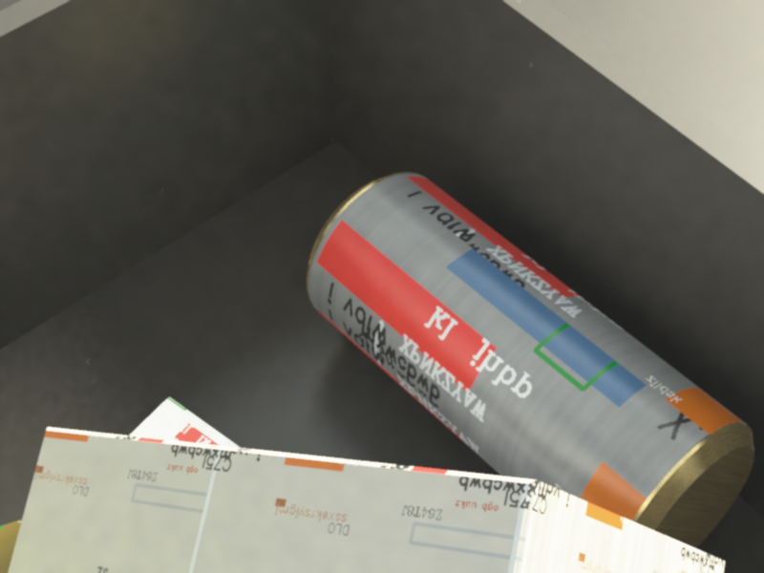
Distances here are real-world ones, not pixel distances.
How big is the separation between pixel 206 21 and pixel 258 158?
0.233 ft

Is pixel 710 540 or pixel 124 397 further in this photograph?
pixel 124 397

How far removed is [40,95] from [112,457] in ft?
0.488

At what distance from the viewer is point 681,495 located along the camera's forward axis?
0.342m

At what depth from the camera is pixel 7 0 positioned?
1.802 feet

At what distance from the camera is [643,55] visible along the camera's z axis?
1.739 ft

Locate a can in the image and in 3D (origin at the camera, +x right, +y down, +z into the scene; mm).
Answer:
(523, 361), at (38, 20, 366)

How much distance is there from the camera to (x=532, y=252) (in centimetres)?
43.1

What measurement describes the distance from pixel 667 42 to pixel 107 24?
0.239m

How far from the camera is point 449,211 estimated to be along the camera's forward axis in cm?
40.3

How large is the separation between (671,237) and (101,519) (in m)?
0.175

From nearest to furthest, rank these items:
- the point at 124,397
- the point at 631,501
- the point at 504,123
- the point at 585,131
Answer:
the point at 631,501, the point at 585,131, the point at 504,123, the point at 124,397

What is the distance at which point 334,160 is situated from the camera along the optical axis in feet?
1.619

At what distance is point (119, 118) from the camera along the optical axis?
414mm

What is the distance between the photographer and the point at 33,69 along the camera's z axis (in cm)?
37.8

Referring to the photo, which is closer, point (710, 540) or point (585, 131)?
point (585, 131)

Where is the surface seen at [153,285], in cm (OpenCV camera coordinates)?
(-7.6, 0.0, 46.0)

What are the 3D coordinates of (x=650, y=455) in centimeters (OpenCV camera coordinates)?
(6.7, 4.2, 34.5)
